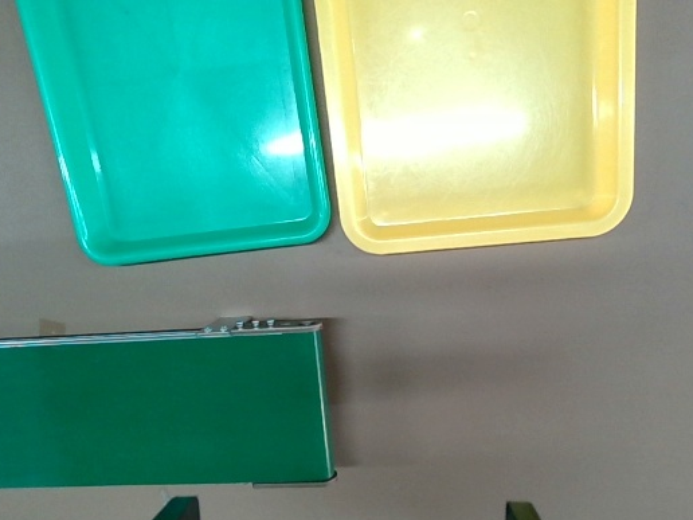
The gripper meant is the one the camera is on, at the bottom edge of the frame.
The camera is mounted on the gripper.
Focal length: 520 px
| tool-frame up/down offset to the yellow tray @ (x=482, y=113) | Up: 0.216 m |
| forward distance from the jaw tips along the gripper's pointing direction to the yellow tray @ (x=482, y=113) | 0.339 m |
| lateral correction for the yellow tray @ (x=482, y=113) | Right |
